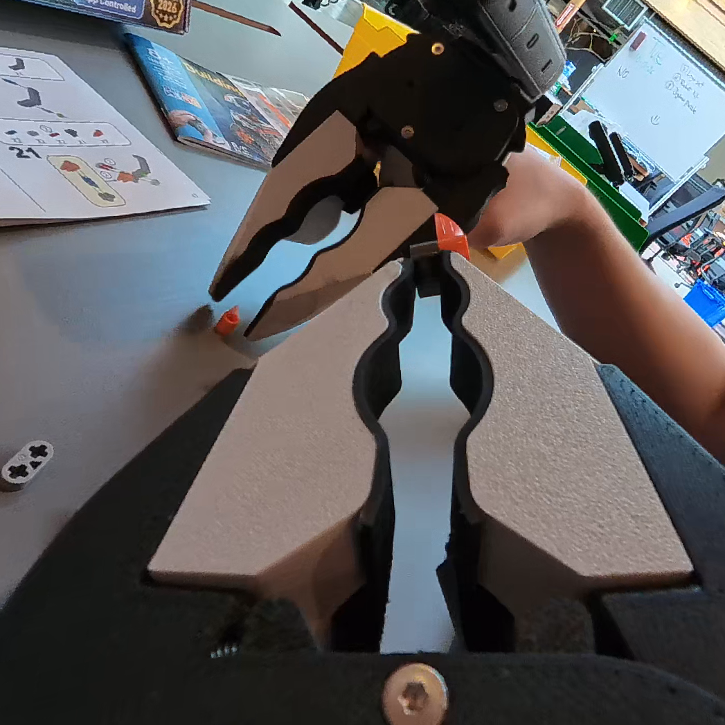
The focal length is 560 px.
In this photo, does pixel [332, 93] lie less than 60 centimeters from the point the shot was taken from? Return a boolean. true
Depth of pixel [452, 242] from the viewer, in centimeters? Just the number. 15.8
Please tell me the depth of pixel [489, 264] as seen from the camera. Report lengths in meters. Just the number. 0.541
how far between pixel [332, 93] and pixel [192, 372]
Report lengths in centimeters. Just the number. 13.9
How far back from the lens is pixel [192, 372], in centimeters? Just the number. 23.3
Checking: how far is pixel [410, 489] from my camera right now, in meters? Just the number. 0.260
